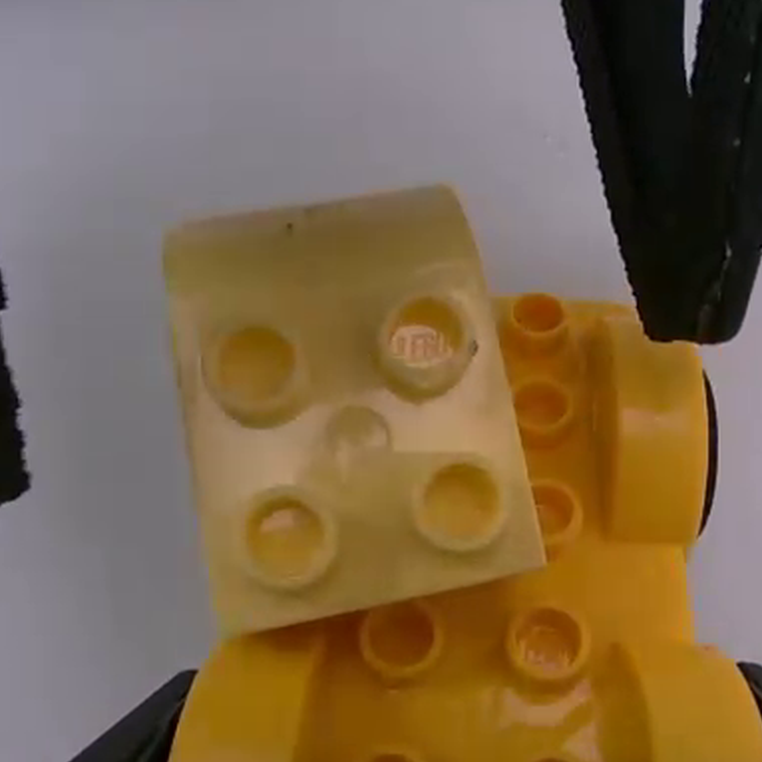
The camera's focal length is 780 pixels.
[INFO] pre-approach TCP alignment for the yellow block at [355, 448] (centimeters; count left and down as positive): 1.1, -3.8
